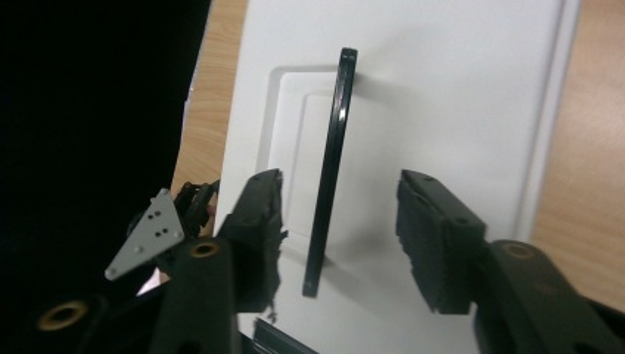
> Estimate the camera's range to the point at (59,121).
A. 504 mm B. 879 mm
B
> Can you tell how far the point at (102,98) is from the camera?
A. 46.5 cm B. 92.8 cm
B
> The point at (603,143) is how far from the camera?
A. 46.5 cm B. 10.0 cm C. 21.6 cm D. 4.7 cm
C
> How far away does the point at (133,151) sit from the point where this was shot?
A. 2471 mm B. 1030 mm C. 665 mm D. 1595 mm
B
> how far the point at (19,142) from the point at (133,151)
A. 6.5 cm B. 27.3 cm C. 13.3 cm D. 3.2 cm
B
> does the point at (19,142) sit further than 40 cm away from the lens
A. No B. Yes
B
